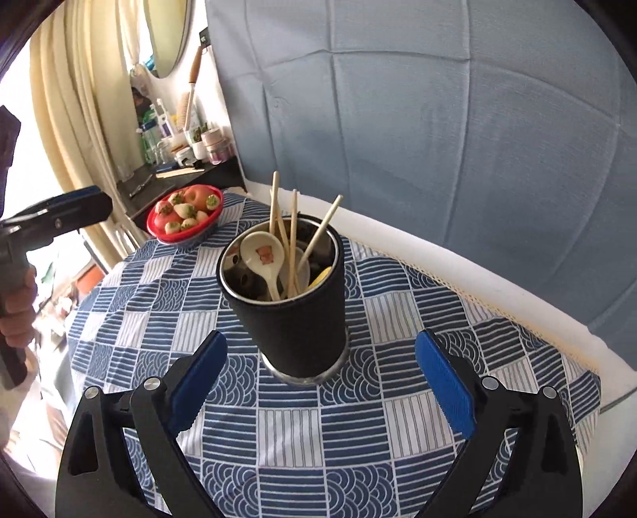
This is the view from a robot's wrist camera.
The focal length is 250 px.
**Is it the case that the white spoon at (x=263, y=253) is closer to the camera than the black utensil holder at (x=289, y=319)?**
nope

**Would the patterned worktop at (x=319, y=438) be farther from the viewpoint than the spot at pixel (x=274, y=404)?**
nope

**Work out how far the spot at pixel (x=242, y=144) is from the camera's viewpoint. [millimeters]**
588 millimeters from the camera.

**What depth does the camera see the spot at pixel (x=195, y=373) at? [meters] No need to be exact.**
0.08 meters or so.

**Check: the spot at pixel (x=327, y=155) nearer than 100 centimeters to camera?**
yep

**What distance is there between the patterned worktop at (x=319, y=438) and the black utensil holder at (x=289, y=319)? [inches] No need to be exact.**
~6 inches

